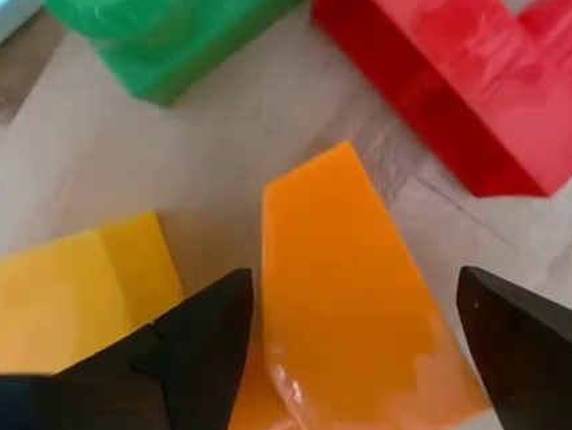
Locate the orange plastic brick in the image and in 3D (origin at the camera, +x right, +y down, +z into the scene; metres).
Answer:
(342,301), at (0.011, 0.016, 0.083)

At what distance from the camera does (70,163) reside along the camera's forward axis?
0.12m

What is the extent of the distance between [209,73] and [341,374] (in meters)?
0.08

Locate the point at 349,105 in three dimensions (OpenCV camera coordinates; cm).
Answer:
(1.6, -2.8, 11.1)

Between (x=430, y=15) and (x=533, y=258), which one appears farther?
(x=533, y=258)

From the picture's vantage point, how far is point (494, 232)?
0.369 feet

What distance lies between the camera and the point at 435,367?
80 millimetres

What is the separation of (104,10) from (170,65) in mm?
20

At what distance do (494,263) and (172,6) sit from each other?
0.321 ft

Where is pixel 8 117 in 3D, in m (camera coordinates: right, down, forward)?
(-0.073, -0.026, 0.118)

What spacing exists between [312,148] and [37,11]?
7.5cm

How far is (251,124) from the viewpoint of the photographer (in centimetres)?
11.4

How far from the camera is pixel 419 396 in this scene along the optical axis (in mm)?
80

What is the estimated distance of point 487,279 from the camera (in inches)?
3.64

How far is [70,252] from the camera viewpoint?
8.8cm

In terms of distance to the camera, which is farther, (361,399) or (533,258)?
(533,258)

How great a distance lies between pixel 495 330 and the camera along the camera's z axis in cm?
8.4
